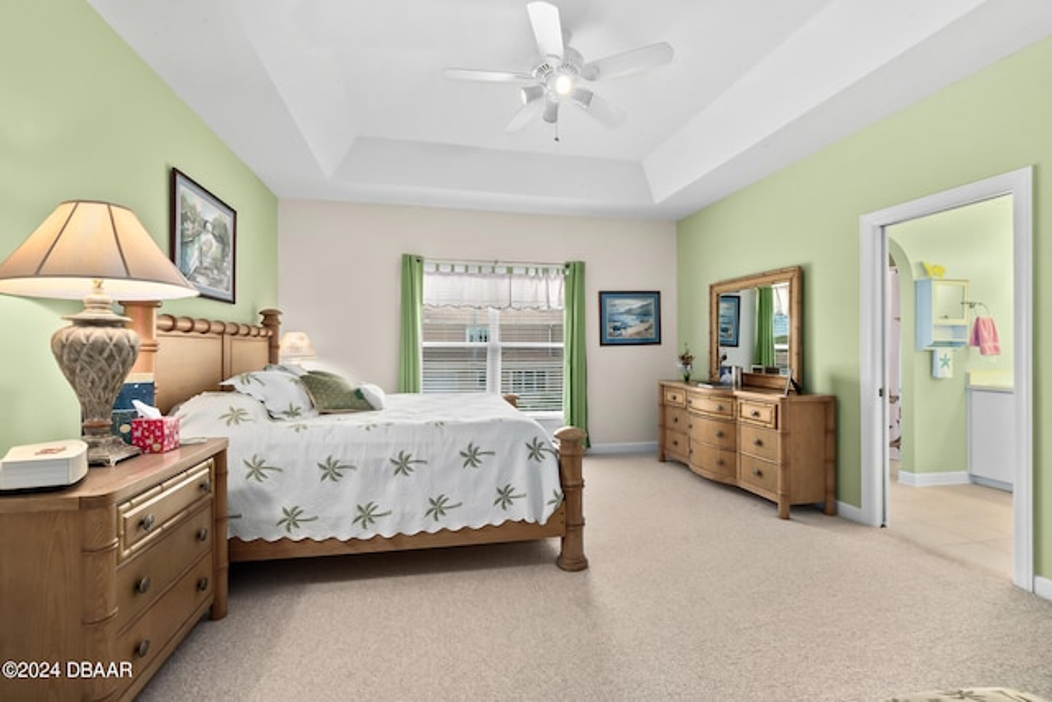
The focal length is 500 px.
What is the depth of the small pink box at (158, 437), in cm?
180.7
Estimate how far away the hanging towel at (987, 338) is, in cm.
432.0
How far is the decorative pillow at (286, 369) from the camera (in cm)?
348.2
